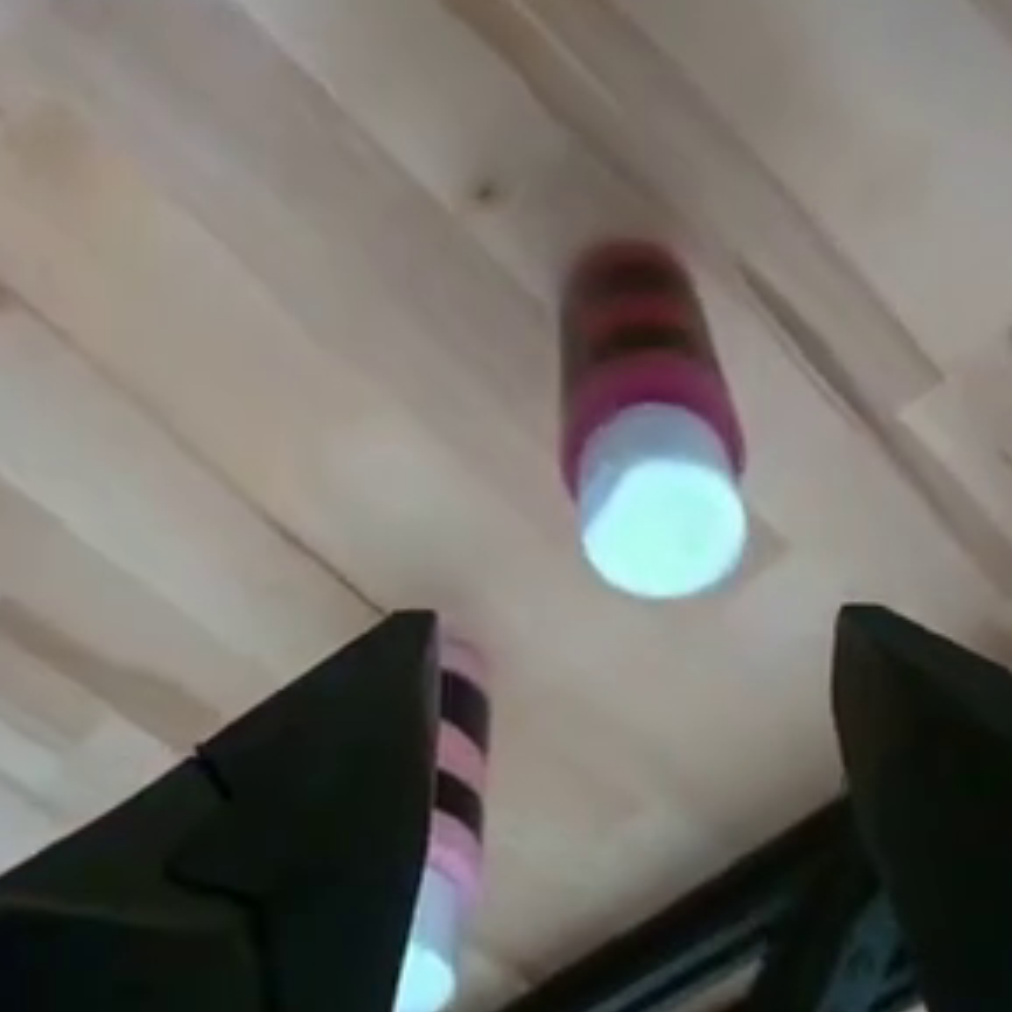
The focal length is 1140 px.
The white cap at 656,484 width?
2.7 cm
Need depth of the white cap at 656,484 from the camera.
18.2 cm
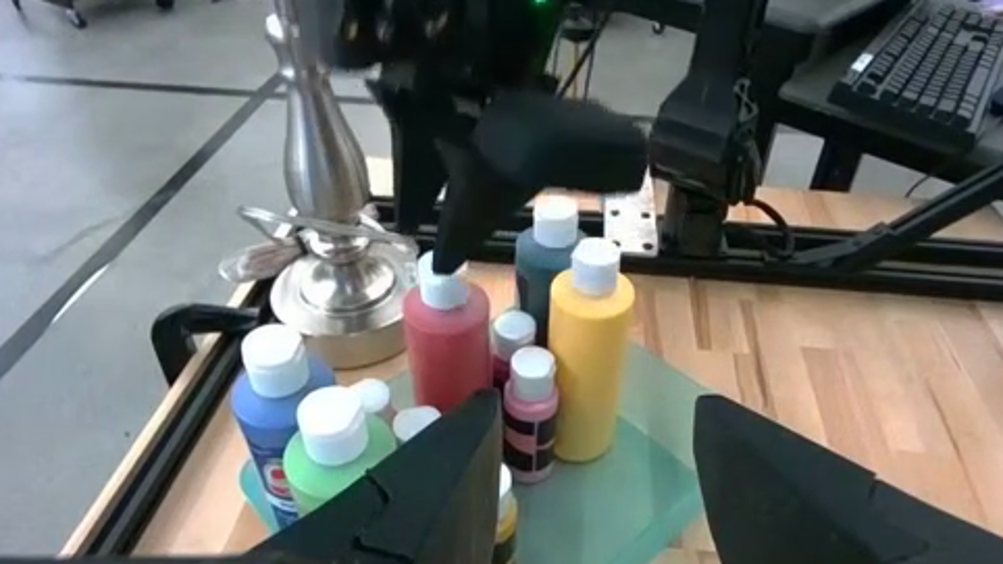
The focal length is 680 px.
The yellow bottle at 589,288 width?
4.3 cm
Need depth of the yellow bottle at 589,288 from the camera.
38.2 cm
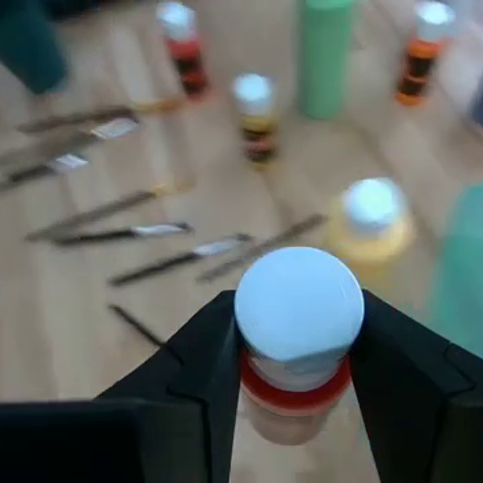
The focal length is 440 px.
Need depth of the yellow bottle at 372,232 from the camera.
23.5 cm
